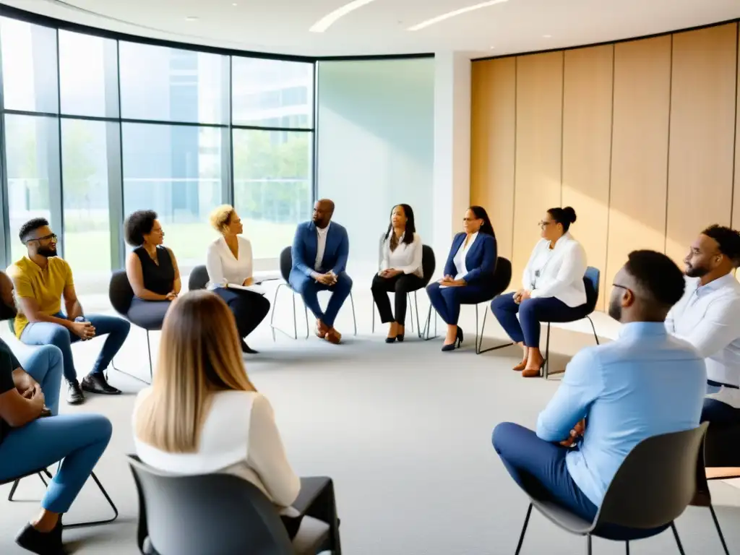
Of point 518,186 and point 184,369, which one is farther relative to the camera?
point 518,186

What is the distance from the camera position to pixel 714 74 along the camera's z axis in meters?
8.30

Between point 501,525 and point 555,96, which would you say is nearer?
point 501,525

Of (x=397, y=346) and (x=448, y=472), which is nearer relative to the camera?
(x=448, y=472)

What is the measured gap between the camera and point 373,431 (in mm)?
4898

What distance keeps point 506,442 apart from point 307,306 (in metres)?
4.89

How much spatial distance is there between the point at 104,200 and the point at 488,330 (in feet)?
17.8

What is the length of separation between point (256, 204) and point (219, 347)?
32.2 feet

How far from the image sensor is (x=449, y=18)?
8219 millimetres

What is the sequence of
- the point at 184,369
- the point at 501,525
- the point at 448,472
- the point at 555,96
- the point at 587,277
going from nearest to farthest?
1. the point at 184,369
2. the point at 501,525
3. the point at 448,472
4. the point at 587,277
5. the point at 555,96

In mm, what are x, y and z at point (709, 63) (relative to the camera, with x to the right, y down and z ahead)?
(3582, -2254, 8336)

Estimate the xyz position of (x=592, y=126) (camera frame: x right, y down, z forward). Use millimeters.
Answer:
(2669, -1810, 9484)

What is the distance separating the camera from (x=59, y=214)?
9.84 metres

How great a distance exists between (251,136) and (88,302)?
134 inches

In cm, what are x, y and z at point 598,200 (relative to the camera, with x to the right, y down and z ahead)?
(274, -92, 945)

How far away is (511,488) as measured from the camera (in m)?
3.97

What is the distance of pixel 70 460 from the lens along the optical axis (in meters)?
3.17

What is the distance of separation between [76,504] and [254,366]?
9.66 ft

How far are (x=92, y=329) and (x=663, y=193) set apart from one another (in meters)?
6.35

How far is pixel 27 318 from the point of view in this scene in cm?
524

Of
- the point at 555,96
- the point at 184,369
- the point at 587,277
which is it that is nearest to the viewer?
the point at 184,369

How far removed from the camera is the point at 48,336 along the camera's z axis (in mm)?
5086

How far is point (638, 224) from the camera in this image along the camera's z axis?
29.8 feet
